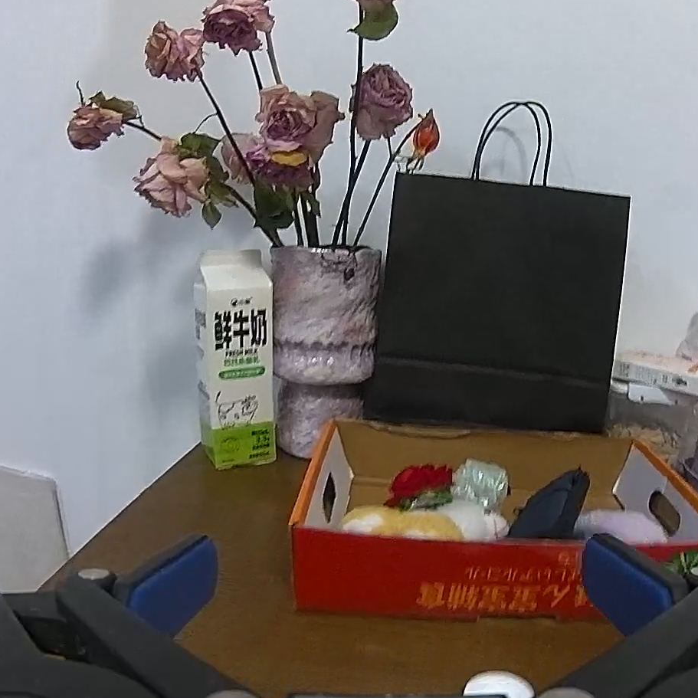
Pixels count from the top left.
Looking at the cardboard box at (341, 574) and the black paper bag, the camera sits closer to the cardboard box.
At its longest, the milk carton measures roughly 23.0cm.
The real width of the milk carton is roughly 7.7cm.
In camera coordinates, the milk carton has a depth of 55.6cm.
